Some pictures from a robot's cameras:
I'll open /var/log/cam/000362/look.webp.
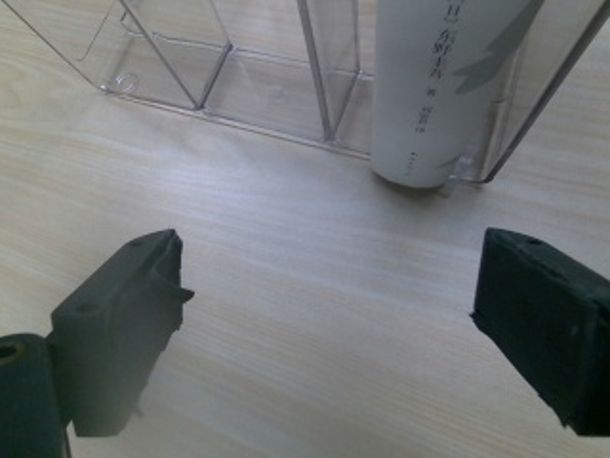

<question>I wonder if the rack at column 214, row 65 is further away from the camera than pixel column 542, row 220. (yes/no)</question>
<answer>Yes</answer>
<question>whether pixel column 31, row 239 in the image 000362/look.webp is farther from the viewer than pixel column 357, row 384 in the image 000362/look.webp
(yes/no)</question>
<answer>Yes</answer>
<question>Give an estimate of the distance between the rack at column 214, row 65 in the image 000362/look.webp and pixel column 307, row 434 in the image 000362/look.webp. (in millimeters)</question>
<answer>210 mm</answer>
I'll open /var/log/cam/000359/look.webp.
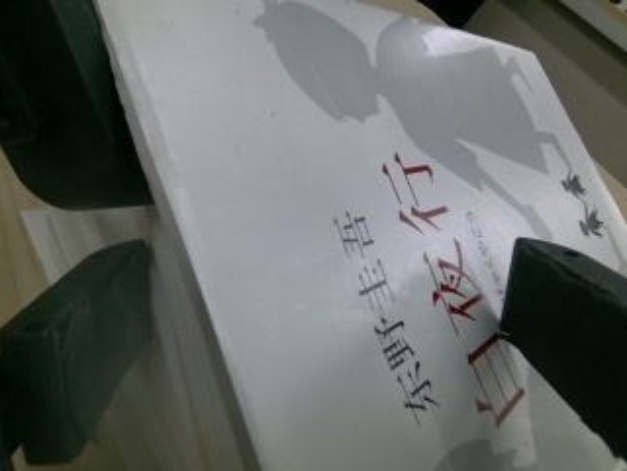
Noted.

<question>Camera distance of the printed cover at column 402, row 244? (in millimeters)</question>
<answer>86 mm</answer>
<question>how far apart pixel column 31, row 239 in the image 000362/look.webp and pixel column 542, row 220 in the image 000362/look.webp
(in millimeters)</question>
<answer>278 mm</answer>
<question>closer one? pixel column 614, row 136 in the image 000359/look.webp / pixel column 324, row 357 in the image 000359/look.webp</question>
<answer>Pixel column 324, row 357 in the image 000359/look.webp</answer>
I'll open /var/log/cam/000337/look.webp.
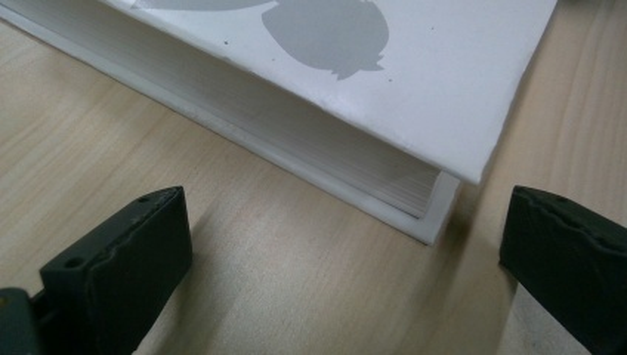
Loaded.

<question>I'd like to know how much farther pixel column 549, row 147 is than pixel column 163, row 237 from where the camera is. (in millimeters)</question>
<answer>44 mm</answer>
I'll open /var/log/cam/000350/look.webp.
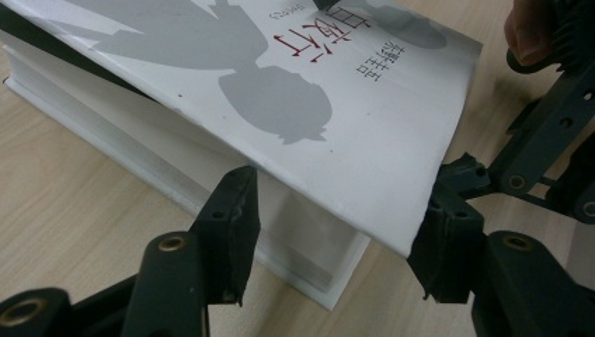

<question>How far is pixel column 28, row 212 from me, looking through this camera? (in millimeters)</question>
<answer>143 mm</answer>
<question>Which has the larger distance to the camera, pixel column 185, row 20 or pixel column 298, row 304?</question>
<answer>Pixel column 298, row 304</answer>
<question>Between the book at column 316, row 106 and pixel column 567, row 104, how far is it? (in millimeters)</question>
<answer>94 mm</answer>
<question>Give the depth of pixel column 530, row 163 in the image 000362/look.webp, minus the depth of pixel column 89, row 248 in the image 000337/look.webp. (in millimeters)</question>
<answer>142 mm</answer>
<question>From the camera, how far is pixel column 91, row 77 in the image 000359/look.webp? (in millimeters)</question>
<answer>59 mm</answer>
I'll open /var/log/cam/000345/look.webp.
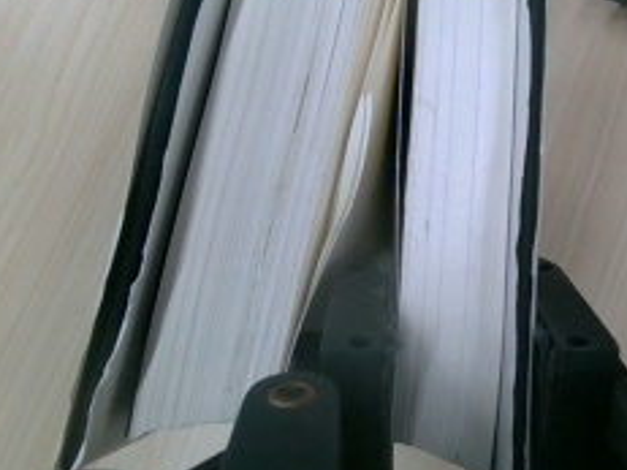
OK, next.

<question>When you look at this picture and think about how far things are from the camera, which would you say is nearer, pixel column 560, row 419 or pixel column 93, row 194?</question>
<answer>Pixel column 560, row 419</answer>
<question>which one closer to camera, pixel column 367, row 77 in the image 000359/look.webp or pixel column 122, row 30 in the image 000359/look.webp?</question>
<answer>Pixel column 122, row 30 in the image 000359/look.webp</answer>
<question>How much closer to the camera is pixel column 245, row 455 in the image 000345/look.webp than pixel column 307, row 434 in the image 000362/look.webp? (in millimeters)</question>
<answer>126 mm</answer>
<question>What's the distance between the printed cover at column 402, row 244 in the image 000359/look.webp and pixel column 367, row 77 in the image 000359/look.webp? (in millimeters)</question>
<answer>41 mm</answer>
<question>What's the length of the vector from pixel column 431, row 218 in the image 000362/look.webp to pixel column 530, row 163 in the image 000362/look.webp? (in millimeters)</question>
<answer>54 mm</answer>
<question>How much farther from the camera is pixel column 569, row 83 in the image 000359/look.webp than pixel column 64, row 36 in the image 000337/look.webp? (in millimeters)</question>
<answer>1150 mm</answer>
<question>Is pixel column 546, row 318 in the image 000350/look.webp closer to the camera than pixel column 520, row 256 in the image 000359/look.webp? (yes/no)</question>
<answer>Yes</answer>
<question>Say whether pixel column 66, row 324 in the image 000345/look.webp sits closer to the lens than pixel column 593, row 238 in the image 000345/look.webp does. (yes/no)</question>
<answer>No</answer>
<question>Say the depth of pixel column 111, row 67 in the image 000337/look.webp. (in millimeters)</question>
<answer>131 mm</answer>
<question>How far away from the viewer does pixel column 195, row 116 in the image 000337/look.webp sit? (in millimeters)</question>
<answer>120 mm</answer>
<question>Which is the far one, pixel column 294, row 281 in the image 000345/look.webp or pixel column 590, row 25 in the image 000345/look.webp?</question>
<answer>Pixel column 590, row 25 in the image 000345/look.webp</answer>
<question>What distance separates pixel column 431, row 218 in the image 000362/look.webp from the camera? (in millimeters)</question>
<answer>204 mm</answer>
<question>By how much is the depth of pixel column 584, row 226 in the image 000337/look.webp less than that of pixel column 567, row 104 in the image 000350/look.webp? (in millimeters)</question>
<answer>43 mm</answer>
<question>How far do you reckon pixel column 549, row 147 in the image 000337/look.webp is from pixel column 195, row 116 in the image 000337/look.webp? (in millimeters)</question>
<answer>132 mm</answer>
